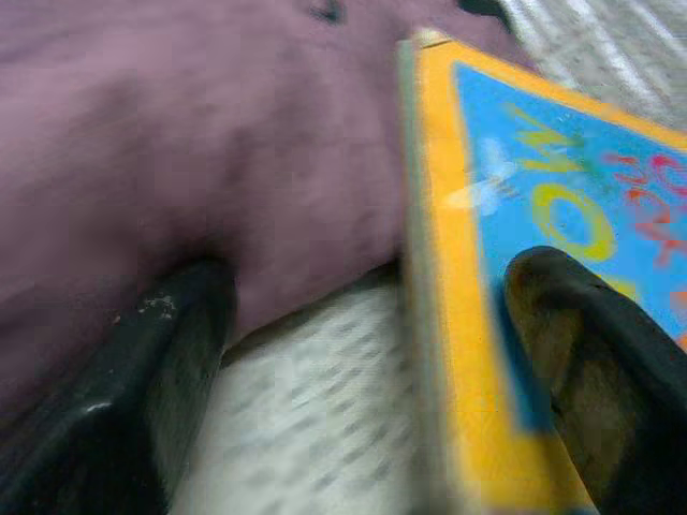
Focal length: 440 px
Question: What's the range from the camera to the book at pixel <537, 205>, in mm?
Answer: approximately 128mm

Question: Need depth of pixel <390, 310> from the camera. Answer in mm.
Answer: approximately 120mm

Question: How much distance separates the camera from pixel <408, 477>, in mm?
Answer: approximately 95mm

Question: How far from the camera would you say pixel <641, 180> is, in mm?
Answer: approximately 154mm

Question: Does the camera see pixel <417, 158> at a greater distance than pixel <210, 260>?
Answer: yes

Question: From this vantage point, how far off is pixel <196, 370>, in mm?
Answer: approximately 80mm

